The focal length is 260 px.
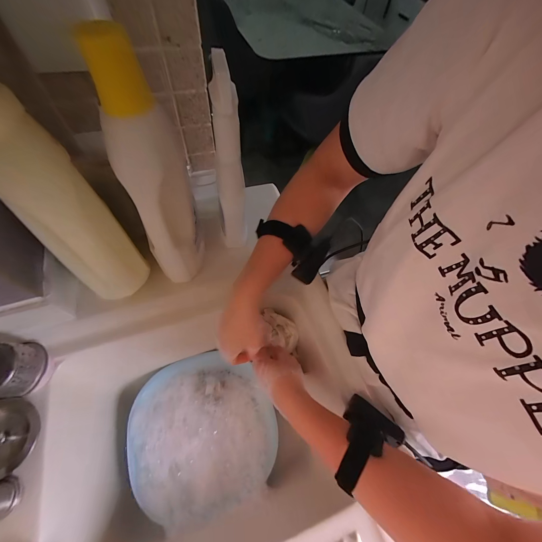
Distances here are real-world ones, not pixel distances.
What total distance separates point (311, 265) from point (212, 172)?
0.268 metres

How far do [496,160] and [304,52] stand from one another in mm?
1324

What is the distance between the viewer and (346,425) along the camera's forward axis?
0.293 meters

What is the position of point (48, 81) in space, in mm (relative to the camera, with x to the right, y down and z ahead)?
(-267, -228, 306)

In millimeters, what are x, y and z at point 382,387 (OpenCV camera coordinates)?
(142, 147, 324)

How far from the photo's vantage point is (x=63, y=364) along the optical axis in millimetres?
368

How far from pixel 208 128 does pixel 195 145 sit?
0.119ft

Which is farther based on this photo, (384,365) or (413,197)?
(384,365)

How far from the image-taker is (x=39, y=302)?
0.336 m

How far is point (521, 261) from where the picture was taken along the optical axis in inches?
5.77

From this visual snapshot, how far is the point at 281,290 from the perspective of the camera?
449mm

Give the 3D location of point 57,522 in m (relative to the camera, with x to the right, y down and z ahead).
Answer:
(-0.266, 0.313, 0.318)

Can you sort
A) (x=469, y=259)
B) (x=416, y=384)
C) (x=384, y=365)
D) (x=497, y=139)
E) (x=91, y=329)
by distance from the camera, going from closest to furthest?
(x=497, y=139) → (x=469, y=259) → (x=416, y=384) → (x=384, y=365) → (x=91, y=329)

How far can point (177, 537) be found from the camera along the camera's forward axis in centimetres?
35.6

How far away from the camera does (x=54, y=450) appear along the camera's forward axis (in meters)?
0.348

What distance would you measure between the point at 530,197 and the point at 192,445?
1.682 ft

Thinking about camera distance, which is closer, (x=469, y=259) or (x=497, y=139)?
(x=497, y=139)

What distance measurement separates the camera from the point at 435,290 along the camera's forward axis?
0.196 m

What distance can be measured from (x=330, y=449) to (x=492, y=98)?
33.1 centimetres

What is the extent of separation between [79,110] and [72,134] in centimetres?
4.5

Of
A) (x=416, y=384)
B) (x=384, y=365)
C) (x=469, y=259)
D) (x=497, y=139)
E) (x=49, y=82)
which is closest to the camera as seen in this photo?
(x=497, y=139)

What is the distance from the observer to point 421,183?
0.202m

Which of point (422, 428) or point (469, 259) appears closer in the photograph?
point (469, 259)
